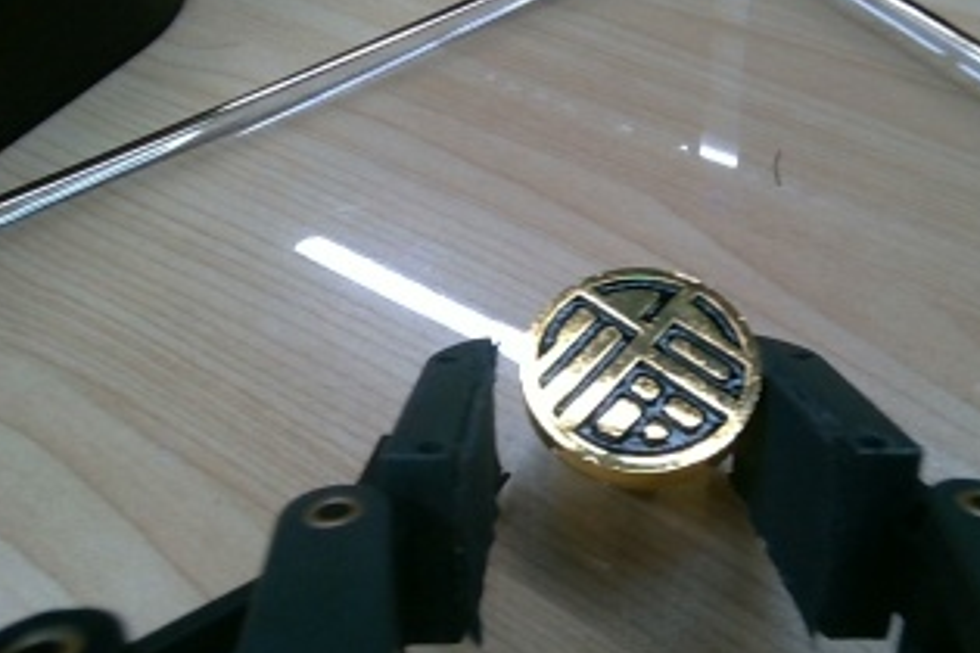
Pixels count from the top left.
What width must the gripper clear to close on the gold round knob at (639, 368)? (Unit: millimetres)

approximately 30 mm

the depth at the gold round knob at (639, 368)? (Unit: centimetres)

approximately 8.9 cm

